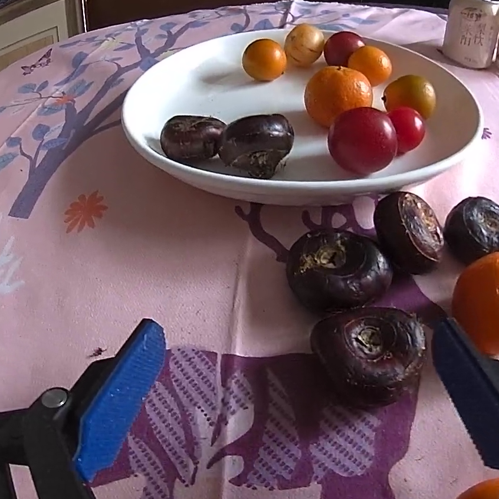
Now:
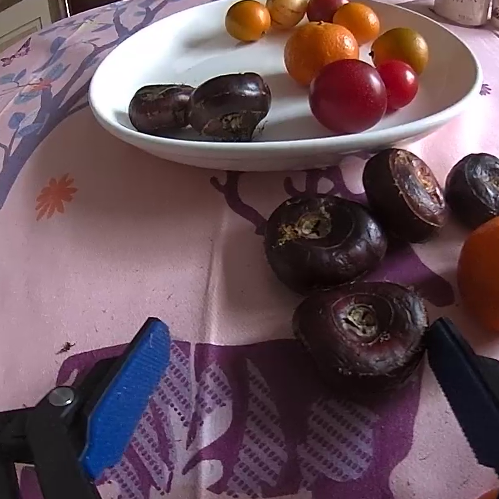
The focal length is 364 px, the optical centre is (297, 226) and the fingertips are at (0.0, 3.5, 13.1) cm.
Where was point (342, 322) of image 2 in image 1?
[352, 341]
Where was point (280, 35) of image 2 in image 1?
[298, 73]
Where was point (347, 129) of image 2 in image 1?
[361, 171]
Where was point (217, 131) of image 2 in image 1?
[245, 165]
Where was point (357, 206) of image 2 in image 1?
[367, 240]
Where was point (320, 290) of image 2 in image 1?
[335, 312]
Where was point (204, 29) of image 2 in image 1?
[227, 62]
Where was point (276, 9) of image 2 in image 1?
[296, 47]
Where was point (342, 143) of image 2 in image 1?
[358, 186]
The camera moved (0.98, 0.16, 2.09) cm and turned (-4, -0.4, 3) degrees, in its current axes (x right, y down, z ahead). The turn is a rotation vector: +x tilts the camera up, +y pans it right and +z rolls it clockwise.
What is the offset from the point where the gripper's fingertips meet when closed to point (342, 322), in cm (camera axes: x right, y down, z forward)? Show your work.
Match in image 1: (352, 341)
Lens distortion: too large to triangulate
Depth ≈ 11.1 cm
Right of the camera = (x − centre x) × depth / focal length = (342 − 297) × 11.1 / 364 = 1.4 cm
Down from the camera = (y − centre y) × depth / focal length = (322 − 226) × 11.1 / 364 = 2.9 cm
Offset = (right, down, depth) − fingertips = (1.4, 2.9, 11.1) − (0.0, 3.5, 13.1) = (1.4, -0.6, -2.0) cm
Is that point where the fingertips would close? yes
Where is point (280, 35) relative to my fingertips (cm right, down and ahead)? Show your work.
Match in image 1: (298, 73)
Lens distortion: too large to triangulate
Depth ≈ 28.1 cm
Right of the camera ≈ -1.4 cm
Down from the camera ≈ -16.4 cm
Offset = (right, down, depth) − fingertips = (-1.4, -16.4, 28.1) − (0.0, 3.5, 13.1) = (-1.4, -19.9, 15.0) cm
Is that point where the fingertips would close? no
